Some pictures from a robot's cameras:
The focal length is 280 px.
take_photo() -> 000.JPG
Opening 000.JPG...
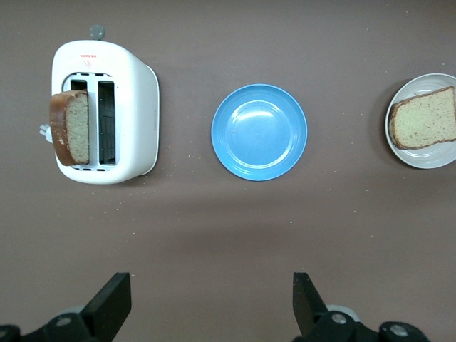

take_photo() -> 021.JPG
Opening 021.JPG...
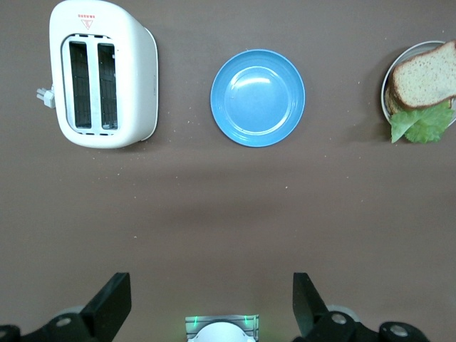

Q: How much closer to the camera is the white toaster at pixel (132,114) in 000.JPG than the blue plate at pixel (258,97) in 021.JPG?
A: 162 millimetres.
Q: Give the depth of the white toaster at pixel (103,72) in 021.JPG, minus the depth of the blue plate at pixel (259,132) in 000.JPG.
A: -153 millimetres.
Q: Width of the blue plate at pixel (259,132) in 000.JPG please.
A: 199 millimetres.
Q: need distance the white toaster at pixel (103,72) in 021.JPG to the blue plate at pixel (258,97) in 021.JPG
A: 305 millimetres.
